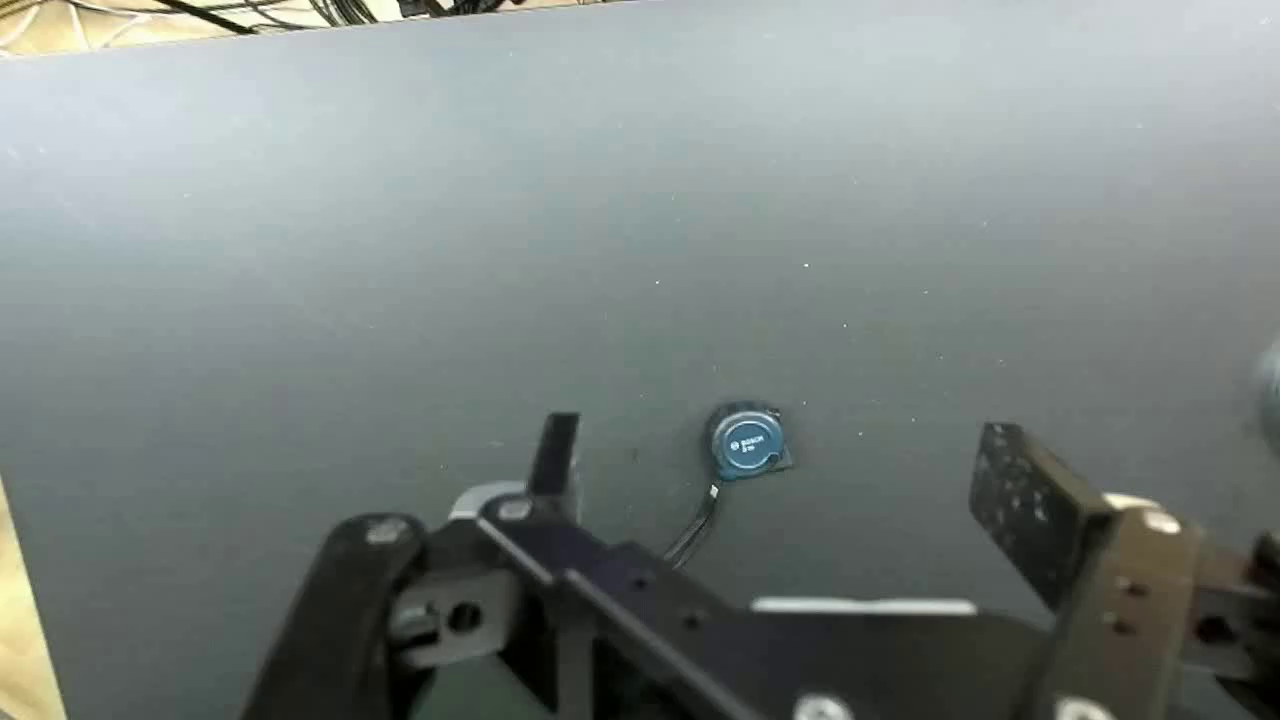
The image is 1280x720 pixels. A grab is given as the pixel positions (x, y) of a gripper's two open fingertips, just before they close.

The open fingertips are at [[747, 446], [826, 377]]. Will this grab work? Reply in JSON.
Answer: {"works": false, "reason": "finger_hits_object"}

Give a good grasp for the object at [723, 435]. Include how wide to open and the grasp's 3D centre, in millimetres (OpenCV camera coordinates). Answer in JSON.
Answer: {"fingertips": [[697, 444], [789, 424]], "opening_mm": 78, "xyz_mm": [83, 59, 612]}

